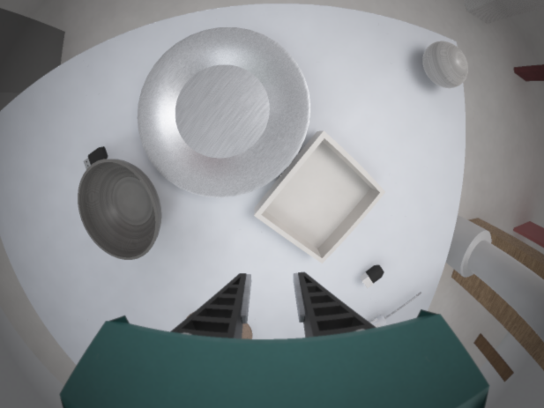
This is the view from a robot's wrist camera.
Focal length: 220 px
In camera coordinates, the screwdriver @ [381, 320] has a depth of 0.275 metres.
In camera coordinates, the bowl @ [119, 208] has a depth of 0.214 metres.
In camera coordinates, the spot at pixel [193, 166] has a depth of 0.200 metres.
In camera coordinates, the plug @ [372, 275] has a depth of 0.245 metres.
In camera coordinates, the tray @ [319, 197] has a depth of 0.223 metres.
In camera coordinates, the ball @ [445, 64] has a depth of 0.143 metres.
